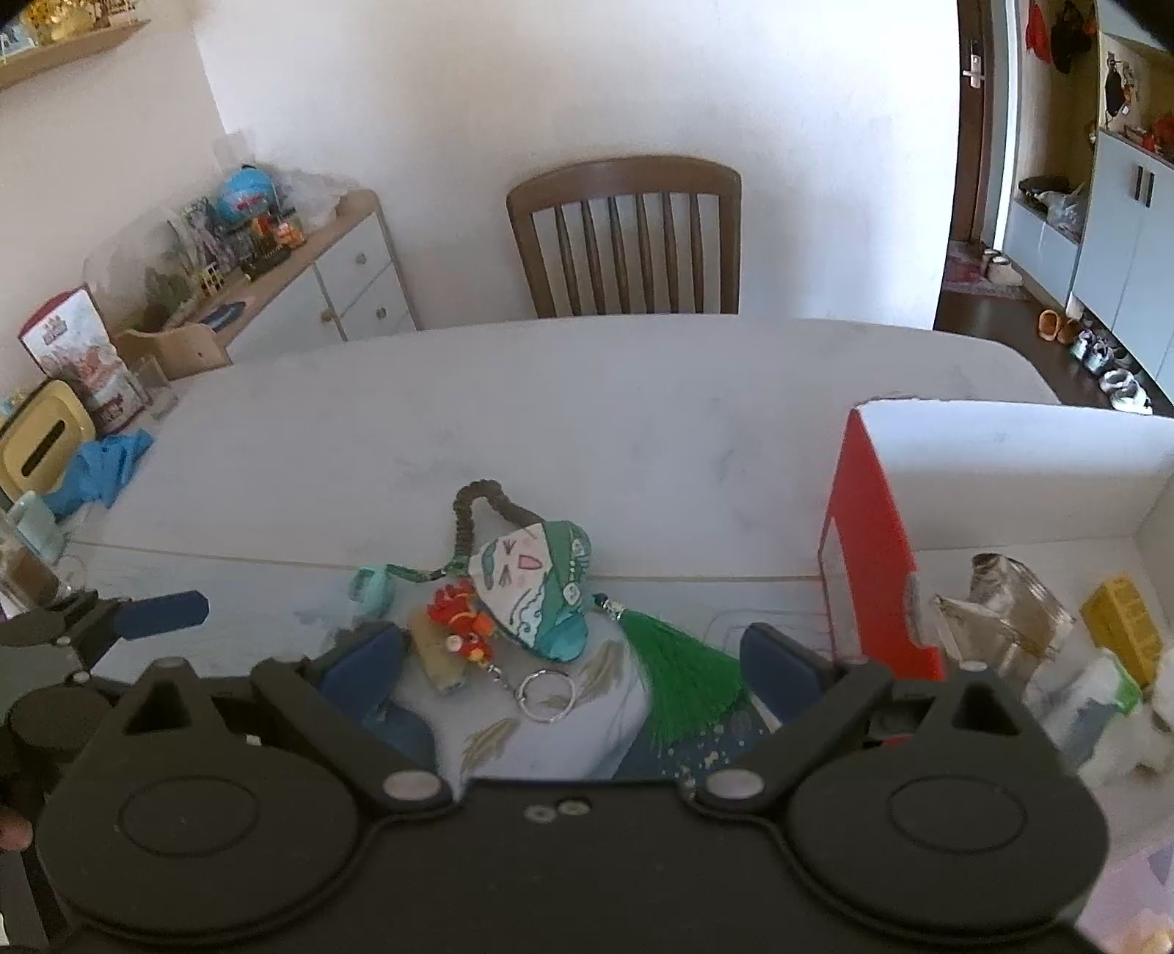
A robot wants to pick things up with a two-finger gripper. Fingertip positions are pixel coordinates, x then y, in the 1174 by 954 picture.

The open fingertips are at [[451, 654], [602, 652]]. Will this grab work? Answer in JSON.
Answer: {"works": false, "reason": "slips"}

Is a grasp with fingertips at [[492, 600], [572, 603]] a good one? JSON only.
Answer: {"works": false, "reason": "too_narrow"}

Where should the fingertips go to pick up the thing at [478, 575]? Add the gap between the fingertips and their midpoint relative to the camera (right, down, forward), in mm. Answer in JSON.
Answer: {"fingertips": [[464, 594], [605, 593]], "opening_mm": 81, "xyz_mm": [-24, 52, 300]}

